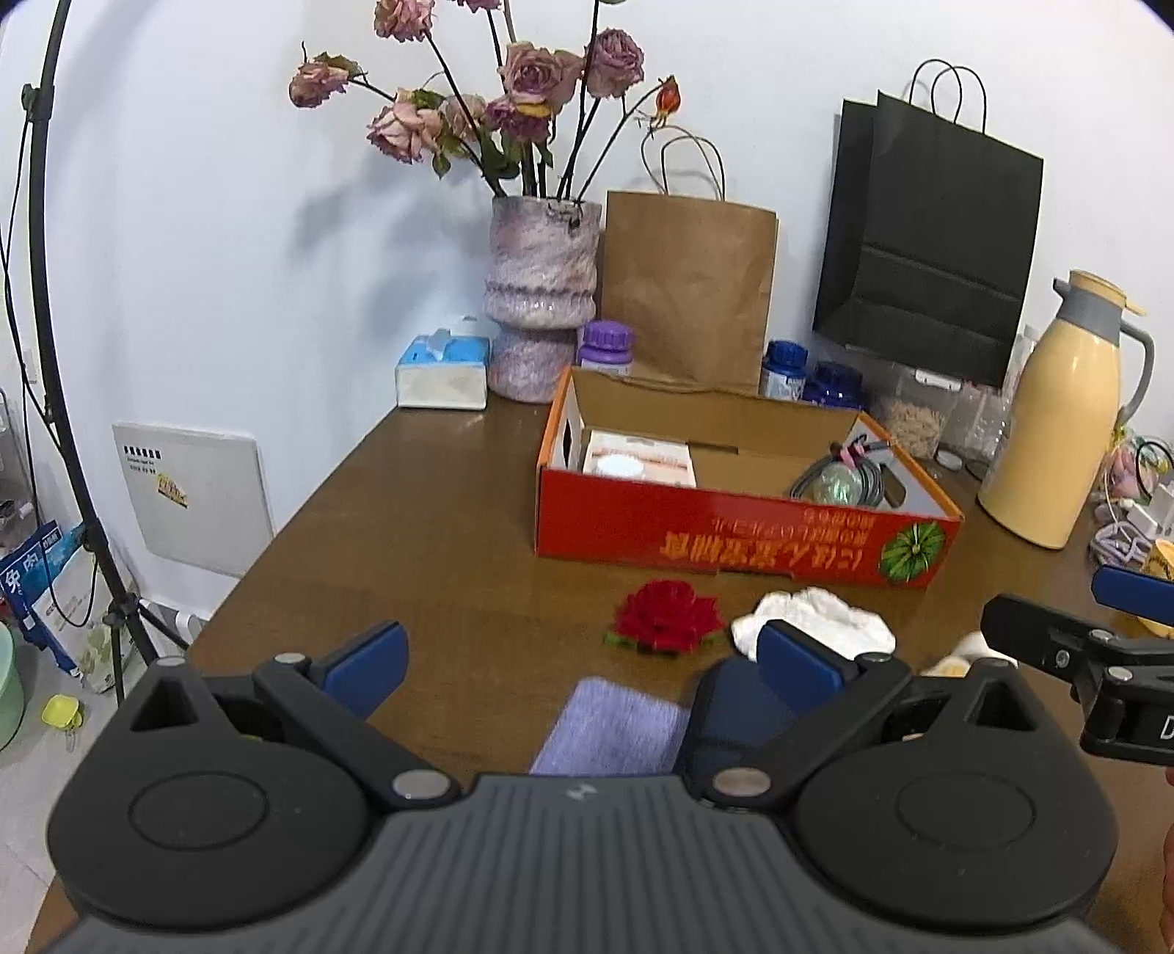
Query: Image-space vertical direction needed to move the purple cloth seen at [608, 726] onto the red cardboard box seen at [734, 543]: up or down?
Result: up
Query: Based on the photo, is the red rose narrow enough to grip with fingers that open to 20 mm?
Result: no
